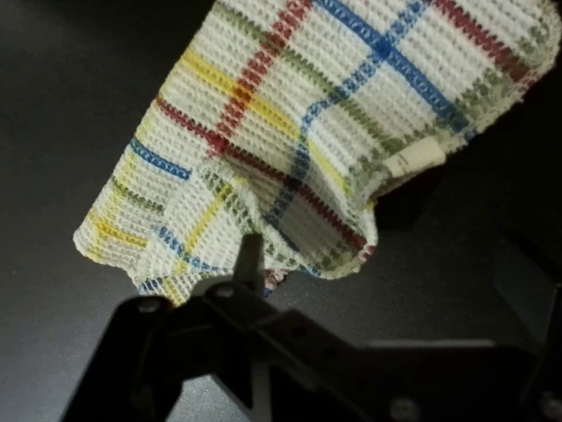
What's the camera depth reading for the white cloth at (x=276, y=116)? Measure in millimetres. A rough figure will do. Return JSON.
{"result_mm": 196}
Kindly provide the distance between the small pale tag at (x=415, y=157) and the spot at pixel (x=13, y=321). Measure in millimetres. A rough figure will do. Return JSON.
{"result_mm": 361}
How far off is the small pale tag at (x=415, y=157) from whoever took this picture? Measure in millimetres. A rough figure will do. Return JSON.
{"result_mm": 169}
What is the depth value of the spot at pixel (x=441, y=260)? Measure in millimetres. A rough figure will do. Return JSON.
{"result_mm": 202}
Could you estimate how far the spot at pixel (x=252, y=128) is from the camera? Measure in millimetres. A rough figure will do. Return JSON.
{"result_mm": 201}
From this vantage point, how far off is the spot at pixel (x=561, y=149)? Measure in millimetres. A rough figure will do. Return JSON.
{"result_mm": 173}
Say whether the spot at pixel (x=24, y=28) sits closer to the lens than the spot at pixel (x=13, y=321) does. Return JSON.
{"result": true}
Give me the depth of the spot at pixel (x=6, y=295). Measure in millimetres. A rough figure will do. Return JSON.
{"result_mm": 370}
